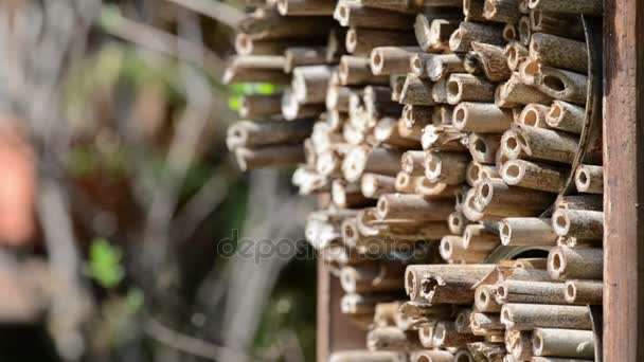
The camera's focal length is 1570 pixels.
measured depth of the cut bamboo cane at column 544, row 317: 67.8 centimetres
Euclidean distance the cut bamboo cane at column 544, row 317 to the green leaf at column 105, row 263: 56.4 centimetres
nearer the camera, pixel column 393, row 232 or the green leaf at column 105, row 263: pixel column 393, row 232
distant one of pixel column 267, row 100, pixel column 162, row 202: pixel column 162, row 202
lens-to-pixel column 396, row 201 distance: 75.3 centimetres
